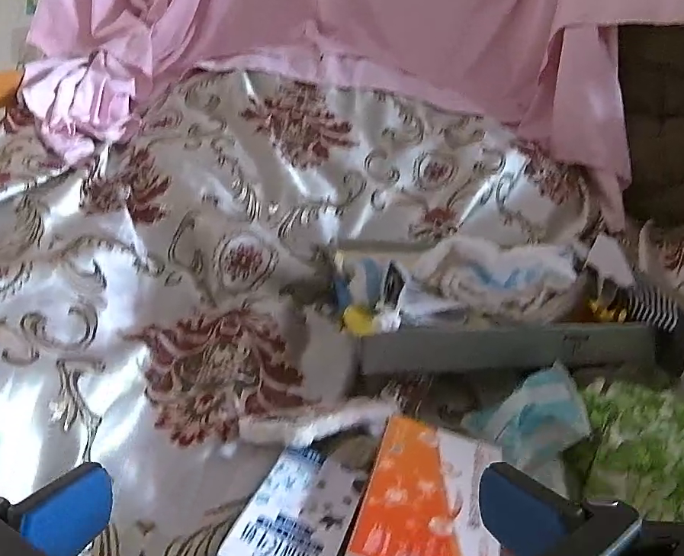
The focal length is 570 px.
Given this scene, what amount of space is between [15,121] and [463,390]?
0.675 m

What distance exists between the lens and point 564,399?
38.2 centimetres

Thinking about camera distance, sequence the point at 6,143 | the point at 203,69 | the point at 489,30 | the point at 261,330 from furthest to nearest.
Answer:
the point at 489,30 → the point at 203,69 → the point at 6,143 → the point at 261,330

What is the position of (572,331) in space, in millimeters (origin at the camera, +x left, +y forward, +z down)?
(-178, 414, 38)

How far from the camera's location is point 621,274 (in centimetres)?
42.5

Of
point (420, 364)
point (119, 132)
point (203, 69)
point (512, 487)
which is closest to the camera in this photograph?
point (512, 487)

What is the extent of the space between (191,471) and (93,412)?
69mm

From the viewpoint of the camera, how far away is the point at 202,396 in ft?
1.251

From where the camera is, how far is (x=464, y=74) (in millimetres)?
1071

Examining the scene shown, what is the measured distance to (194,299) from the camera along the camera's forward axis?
19.73 inches

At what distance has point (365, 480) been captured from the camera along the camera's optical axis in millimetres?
319

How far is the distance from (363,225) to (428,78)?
1.748 feet

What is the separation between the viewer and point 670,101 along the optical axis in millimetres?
797

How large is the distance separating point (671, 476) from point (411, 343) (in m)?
0.211

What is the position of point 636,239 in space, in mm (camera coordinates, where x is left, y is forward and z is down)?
(-448, 786, -67)

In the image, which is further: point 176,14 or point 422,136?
point 176,14

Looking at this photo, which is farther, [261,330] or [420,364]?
[261,330]

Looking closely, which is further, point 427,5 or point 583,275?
point 427,5

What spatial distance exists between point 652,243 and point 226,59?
2.356 ft

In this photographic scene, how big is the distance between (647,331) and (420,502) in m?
0.263

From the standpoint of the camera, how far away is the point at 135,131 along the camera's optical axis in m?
0.756

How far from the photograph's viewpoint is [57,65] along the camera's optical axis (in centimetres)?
78.9

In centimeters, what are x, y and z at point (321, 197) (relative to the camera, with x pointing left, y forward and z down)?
(2.4, 68.5, -9.7)
